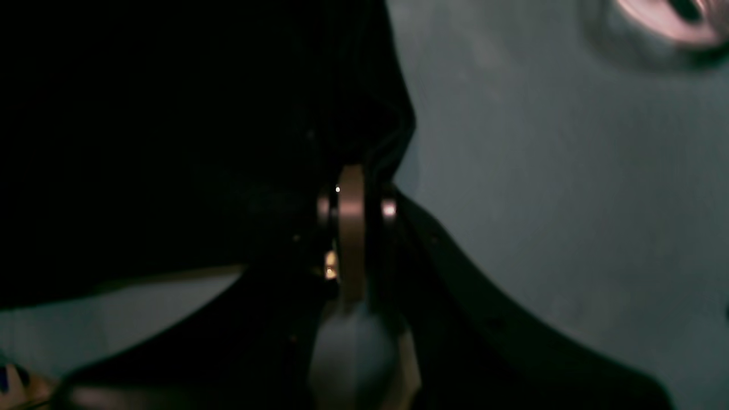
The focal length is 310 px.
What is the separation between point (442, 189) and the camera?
117 millimetres

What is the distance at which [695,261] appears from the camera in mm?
95

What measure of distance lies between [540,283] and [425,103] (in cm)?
7.5

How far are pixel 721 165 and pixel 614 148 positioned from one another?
0.028m

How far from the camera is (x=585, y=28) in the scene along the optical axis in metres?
0.099

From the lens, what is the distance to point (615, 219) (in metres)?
0.100

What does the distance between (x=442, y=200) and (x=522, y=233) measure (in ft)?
0.097

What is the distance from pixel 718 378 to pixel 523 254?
6.7 centimetres

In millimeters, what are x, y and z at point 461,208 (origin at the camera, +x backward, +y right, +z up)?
(-115, 35, -1)

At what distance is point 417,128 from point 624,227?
75 millimetres

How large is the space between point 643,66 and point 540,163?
40 millimetres

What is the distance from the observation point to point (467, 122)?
0.113 m

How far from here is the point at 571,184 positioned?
10.4 cm

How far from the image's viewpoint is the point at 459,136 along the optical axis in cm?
11.4

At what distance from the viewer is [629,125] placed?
0.321 feet

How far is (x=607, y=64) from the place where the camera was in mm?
98

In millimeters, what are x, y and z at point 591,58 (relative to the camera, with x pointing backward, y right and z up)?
(-100, 73, 47)

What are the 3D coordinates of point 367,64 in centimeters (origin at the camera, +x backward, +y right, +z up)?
(-10.8, 0.1, 4.9)
